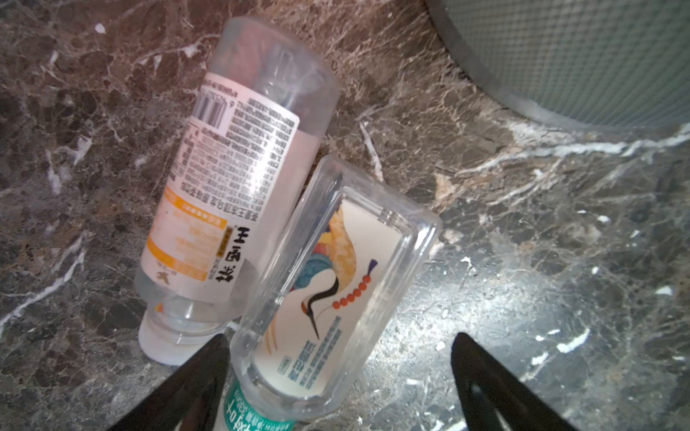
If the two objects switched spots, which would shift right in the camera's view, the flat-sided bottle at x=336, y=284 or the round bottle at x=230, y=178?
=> The round bottle.
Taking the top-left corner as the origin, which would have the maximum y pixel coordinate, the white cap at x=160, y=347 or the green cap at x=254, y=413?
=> The green cap.
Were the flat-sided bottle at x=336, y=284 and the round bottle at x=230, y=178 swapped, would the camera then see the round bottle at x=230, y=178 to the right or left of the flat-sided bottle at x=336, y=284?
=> Right.
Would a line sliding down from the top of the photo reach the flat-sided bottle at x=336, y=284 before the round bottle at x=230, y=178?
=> No.
